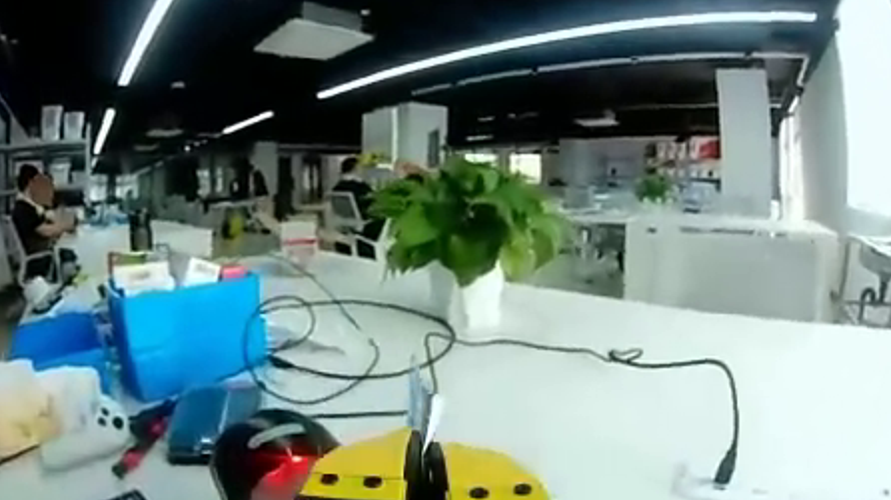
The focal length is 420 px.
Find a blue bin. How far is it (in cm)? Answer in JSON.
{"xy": [176, 337], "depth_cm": 46.8}
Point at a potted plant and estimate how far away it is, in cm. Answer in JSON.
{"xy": [470, 223], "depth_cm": 70.7}
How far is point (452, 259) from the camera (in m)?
0.72
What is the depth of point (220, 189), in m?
5.27
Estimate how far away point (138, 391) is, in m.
0.43
